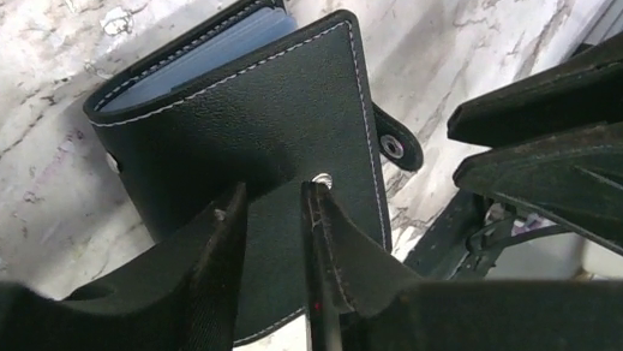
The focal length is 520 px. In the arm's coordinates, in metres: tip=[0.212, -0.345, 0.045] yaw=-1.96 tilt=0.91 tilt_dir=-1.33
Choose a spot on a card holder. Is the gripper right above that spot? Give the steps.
Card holder: pixel (243, 108)
Spot straight below the gripper: (259, 186)
Offset right in the image ~ -0.004 m
Offset up in the image ~ 0.025 m
Image right, in the arm's axes = (cos(yaw), sin(yaw)) = (cos(-1.96), sin(-1.96)) = (-0.379, -0.925)
Image up, in the arm's axes = (-sin(yaw), cos(yaw)) = (0.925, -0.379)
Move = offset right * image right + offset up * image up = -0.004 * (-0.379, -0.925) + 0.025 * (0.925, -0.379) = (0.025, -0.006) m
Goal = tip + move = (0.212, -0.345) + (0.025, -0.006) = (0.237, -0.351) m
Length of the move = sqrt(0.025**2 + (-0.006)**2) = 0.026 m
Lined up (within 0.02 m)? 0.026 >= 0.02, so no
